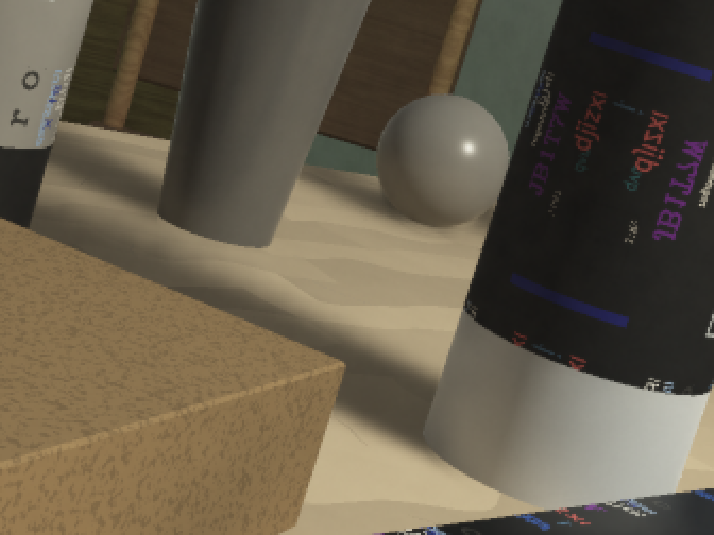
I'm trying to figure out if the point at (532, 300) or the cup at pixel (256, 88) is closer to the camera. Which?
The point at (532, 300).
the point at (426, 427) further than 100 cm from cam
Nope.
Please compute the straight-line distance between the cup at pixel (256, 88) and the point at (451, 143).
18.5 cm.
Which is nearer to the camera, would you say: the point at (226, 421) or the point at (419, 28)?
The point at (226, 421).
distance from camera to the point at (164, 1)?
213.5 cm.
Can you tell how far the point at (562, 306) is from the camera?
46.4 cm.
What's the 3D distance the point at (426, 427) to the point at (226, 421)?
16.9 cm.
